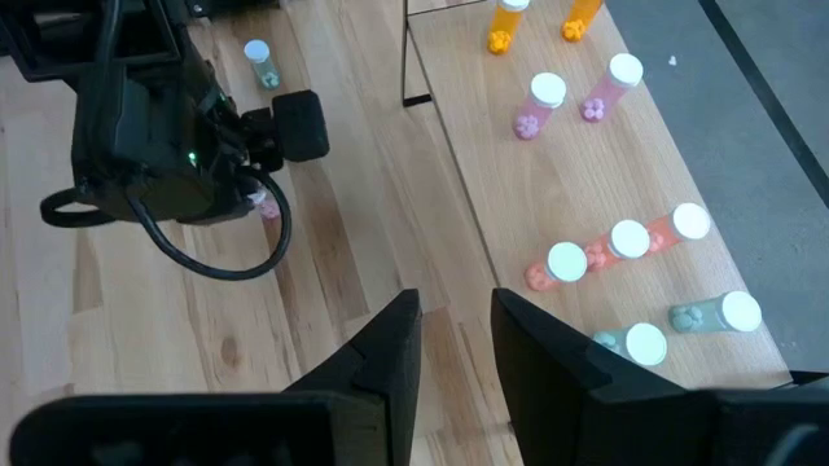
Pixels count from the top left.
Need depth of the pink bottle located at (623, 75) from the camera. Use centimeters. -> Around 32.1 cm.
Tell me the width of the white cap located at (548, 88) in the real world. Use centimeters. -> Around 2.6 cm.
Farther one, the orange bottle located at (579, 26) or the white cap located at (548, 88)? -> The orange bottle.
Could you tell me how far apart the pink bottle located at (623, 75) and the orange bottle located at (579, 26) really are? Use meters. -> Around 0.097 m.
